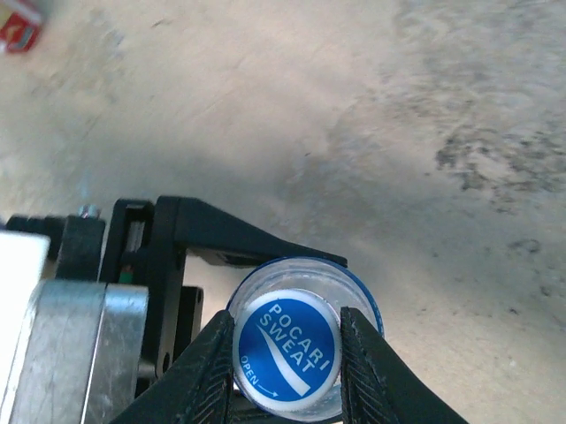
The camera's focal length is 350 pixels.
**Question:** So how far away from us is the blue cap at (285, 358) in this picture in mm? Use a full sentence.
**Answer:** The range from the camera to the blue cap at (285, 358) is 82 mm.

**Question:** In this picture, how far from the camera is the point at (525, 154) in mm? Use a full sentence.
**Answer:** Seen from the camera, the point at (525, 154) lies at a depth of 266 mm.

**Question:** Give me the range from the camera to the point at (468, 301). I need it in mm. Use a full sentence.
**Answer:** The picture puts the point at (468, 301) at a depth of 244 mm.

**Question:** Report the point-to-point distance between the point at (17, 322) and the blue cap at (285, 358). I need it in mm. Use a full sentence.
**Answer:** Measured point to point, the point at (17, 322) and the blue cap at (285, 358) are 59 mm apart.

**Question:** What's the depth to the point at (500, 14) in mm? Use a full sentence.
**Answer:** The distance from the camera to the point at (500, 14) is 306 mm.

